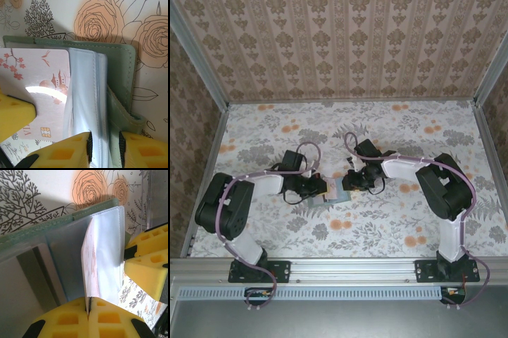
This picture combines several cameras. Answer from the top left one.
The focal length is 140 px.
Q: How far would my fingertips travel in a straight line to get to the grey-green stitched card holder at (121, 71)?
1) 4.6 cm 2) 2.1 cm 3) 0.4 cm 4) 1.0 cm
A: 1
